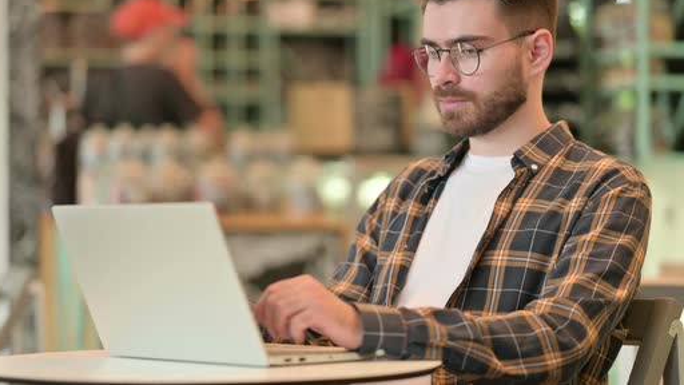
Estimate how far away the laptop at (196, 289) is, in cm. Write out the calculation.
Edges: (52, 208), (362, 356)
True span ≈ 38.5 cm
Apparent span = √((362 − 52)² + (356 − 208)²) = 344 px
Focal length ≈ 2060 px
Distance from the camera = focal length × true span / apparent span = 2060 × 38.5 / 344 = 230.6 cm
